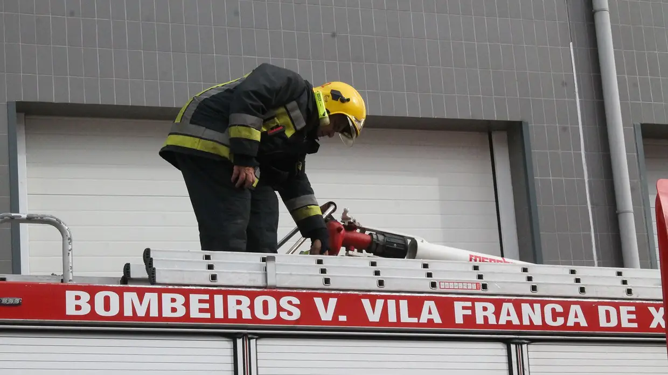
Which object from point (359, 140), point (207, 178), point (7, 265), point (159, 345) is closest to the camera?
point (159, 345)

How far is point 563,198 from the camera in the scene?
871 inches

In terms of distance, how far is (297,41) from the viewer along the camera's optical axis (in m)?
21.0

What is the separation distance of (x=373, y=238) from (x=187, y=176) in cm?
298

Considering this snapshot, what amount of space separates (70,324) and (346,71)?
12.3 meters

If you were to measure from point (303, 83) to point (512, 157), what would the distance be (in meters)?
10.9

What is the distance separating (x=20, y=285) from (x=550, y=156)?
13728mm

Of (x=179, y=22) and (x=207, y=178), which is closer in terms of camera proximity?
(x=207, y=178)

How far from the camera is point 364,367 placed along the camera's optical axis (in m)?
9.77

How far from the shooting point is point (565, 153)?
882 inches

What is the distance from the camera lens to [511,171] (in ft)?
74.1

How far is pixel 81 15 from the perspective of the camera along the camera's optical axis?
19719 millimetres

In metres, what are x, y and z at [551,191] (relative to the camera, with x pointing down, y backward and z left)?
(0.04, -22.08, -2.26)

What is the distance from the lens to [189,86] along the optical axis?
20172 mm

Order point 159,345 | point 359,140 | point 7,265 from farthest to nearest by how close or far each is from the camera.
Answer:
point 359,140 > point 7,265 > point 159,345

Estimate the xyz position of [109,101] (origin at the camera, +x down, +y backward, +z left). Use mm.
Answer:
(-789, -19578, 2067)

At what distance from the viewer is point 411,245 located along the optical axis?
15.0m

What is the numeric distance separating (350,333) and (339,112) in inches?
108

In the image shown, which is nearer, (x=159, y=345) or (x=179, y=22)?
(x=159, y=345)

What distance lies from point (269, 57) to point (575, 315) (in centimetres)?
1041

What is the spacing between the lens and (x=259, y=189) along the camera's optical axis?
12383mm

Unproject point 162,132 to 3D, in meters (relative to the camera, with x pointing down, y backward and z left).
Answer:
(-0.53, -20.58, 1.66)
